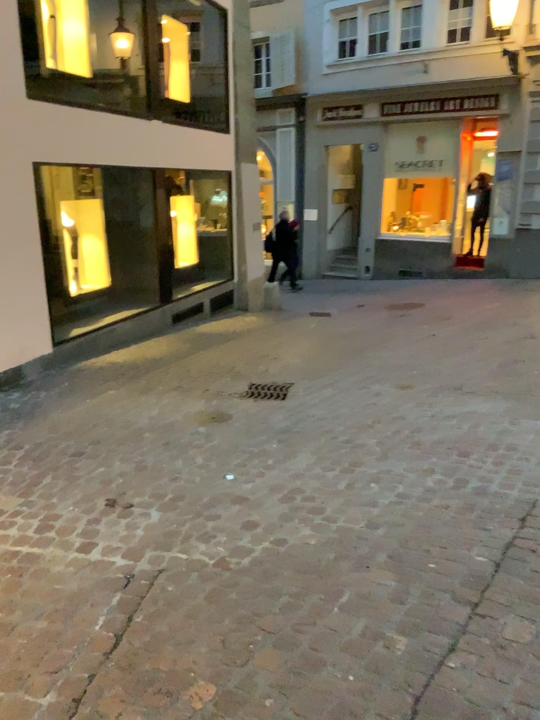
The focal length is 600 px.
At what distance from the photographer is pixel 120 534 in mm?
2754

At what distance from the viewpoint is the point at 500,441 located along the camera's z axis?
3.66 metres

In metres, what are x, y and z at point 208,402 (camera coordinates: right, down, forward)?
(-0.48, 0.40, 4.73)

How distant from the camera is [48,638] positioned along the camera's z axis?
2.07m

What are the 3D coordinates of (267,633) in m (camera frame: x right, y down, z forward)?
(-0.01, 0.96, 2.05)

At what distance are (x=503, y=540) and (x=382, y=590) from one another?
0.64 meters

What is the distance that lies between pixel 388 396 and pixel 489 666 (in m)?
2.97

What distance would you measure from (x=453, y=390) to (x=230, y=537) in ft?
8.79

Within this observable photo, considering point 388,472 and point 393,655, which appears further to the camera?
point 388,472

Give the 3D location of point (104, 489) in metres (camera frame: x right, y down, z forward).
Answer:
(-0.89, 0.74, 3.21)

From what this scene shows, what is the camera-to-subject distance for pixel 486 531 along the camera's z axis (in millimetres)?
2604

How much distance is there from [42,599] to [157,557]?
484 millimetres

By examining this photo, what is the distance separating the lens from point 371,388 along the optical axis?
4.97 m

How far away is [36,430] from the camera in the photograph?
13.3 feet

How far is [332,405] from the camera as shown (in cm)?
461

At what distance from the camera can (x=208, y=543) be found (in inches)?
105

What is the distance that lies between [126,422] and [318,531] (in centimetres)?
199

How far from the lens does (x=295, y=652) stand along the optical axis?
1.95m

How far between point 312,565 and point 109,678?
2.93 feet
